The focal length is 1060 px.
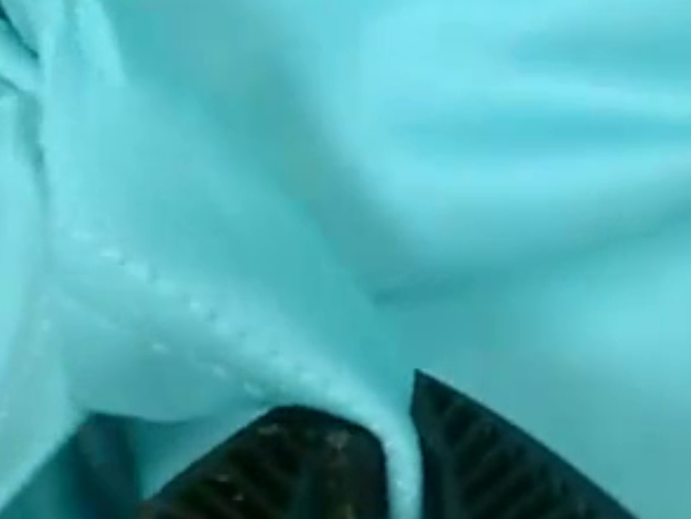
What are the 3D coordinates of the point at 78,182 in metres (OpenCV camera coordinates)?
(-0.032, -0.009, 0.132)

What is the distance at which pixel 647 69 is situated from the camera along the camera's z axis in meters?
0.142

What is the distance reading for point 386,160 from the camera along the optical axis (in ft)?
0.482

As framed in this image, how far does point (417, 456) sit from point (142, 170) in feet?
0.159

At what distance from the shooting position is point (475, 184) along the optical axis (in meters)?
0.147

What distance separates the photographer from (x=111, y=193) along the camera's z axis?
132 mm

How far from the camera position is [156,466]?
0.156 meters

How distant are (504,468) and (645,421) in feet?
0.198

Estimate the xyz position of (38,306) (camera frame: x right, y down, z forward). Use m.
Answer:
(-0.039, 0.006, 0.143)

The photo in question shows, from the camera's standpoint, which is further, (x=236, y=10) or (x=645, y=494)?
(x=645, y=494)

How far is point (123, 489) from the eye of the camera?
0.159 metres

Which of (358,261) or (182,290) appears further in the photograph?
(358,261)

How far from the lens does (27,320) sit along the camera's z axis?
0.474ft

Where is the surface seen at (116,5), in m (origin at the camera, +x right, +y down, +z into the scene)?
(-0.028, -0.032, 0.138)

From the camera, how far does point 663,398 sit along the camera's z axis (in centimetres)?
16.1

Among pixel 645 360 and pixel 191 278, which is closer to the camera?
pixel 191 278

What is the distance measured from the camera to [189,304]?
0.130 metres

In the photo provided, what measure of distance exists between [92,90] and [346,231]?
1.51 inches

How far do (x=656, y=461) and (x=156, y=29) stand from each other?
0.099m

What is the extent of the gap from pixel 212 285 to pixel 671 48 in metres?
0.068

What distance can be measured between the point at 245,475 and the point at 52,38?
6.0 cm
